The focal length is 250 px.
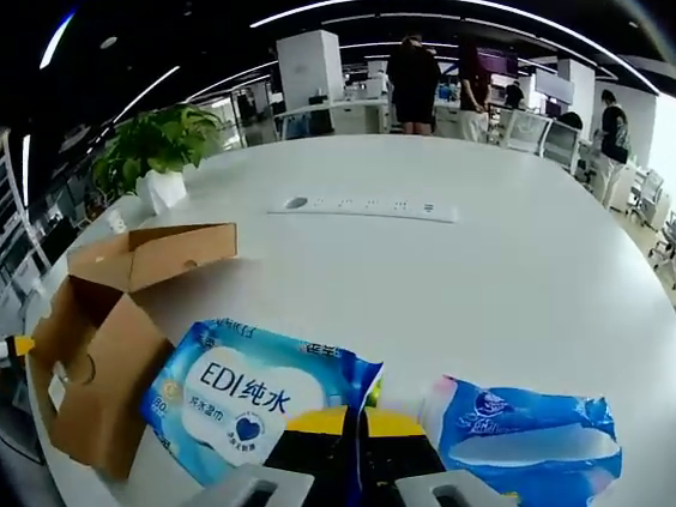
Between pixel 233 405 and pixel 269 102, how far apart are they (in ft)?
20.829

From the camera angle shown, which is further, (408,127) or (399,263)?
(408,127)

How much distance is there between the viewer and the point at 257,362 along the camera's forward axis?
0.490ft

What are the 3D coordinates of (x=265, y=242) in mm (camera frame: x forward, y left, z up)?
(341, 100, 16)

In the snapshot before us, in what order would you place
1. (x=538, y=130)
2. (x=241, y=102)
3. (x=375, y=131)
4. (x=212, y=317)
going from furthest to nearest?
1. (x=241, y=102)
2. (x=375, y=131)
3. (x=538, y=130)
4. (x=212, y=317)

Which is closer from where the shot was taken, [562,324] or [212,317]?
[562,324]

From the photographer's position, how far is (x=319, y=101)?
4.596 metres

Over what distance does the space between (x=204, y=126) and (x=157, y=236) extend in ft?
1.208

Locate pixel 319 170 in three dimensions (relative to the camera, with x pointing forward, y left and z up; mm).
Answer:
(557, 44, 189)

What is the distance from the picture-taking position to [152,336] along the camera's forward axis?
0.572 feet

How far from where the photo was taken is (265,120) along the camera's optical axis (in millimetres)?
5251

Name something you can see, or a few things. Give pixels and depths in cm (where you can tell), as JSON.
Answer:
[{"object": "white power strip", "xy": [363, 205], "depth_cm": 38.5}, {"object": "box", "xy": [100, 351]}, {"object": "blue wet-wipe pack", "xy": [242, 392], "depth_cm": 13.2}]

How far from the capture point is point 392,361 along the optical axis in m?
0.178

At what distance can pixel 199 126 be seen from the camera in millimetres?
524

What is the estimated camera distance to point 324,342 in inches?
7.95

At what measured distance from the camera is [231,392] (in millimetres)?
133

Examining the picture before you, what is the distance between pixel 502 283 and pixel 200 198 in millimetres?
664

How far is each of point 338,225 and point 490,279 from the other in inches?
8.13
